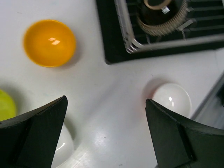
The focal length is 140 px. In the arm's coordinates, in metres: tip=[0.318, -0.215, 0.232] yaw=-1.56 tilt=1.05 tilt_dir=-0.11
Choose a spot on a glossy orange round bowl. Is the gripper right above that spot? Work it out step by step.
Glossy orange round bowl: pixel (50, 43)
Spot straight below the gripper: (92, 104)
Offset right in the image ≈ -0.111 m
Offset up in the image ≈ 0.148 m
Image right, in the arm's axes = (cos(yaw), sin(yaw)) = (cos(-1.56), sin(-1.56)) = (0.011, -1.000)
Image up, in the arm's axes = (-sin(yaw), cos(yaw)) = (1.000, 0.011)
Move = offset right × image right + offset up × image up = -0.111 × (0.011, -1.000) + 0.148 × (1.000, 0.011) = (0.147, 0.113) m
New position = tip + move = (0.318, -0.215) + (0.147, 0.113) = (0.465, -0.102) m
Distance to move = √(0.147² + 0.113²) = 0.185 m
Lined up (within 0.02 m)? 0.185 ≥ 0.02, so no
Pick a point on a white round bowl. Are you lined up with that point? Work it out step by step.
White round bowl: pixel (171, 100)
Spot straight below the gripper: (92, 104)
Offset right in the image ≈ 0.234 m
Offset up in the image ≈ 0.016 m
Image right, in the arm's axes = (cos(yaw), sin(yaw)) = (cos(-1.56), sin(-1.56)) = (0.011, -1.000)
Image up, in the arm's axes = (-sin(yaw), cos(yaw)) = (1.000, 0.011)
Move = offset right × image right + offset up × image up = 0.234 × (0.011, -1.000) + 0.016 × (1.000, 0.011) = (0.019, -0.234) m
New position = tip + move = (0.318, -0.215) + (0.019, -0.234) = (0.337, -0.449) m
Distance to move = √(0.019² + (-0.234)²) = 0.235 m
Lined up (within 0.02 m)? 0.235 ≥ 0.02, so no
